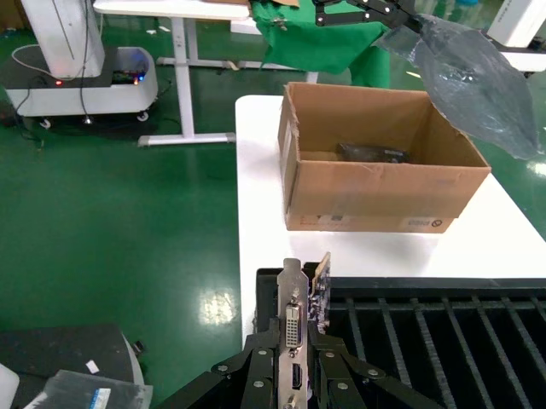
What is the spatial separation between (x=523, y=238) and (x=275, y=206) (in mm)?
493

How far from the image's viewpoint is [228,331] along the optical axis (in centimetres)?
113.9

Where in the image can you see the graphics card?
(292,311)

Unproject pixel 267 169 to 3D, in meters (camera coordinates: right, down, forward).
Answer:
(-0.016, -0.079, 0.722)

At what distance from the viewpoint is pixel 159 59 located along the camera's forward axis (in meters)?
2.513

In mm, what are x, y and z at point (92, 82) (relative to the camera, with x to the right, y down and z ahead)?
(-945, -647, 1718)

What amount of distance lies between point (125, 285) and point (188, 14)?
1.096 m

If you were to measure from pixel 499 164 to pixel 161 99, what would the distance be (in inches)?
84.48

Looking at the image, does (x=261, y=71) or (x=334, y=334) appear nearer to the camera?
(x=334, y=334)

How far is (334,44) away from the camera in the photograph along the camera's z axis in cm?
145.2

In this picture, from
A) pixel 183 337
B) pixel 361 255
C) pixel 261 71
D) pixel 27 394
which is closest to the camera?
pixel 361 255

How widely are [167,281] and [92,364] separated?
45.4 centimetres

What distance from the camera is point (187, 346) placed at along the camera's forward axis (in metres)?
1.090

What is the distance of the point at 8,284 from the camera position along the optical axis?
1180mm

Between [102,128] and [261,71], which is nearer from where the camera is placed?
[102,128]

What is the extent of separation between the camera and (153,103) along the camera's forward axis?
2.067 metres

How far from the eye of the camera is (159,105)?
2051 millimetres

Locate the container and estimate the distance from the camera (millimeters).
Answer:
(426, 341), 363 millimeters

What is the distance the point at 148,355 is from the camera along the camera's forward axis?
3.469ft

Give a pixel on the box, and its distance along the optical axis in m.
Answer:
(375, 191), 0.543 m
